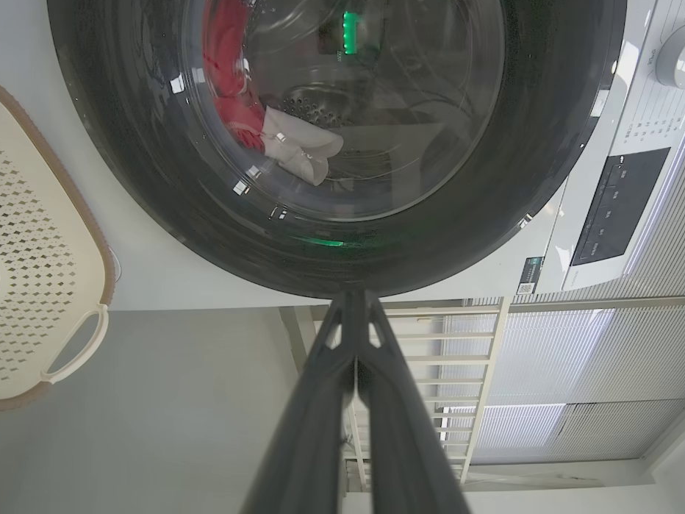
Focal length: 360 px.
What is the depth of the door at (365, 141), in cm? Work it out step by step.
Physical size ~ 48.1 cm
Edges: (93, 141), (587, 141)
Apparent size = 587 - 93 = 494 px
Distance = focal length * physical size / apparent size = 360 * 48.1 / 494 = 35.1 cm
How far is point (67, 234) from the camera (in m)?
0.439
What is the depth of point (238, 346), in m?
1.206
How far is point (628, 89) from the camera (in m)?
0.347
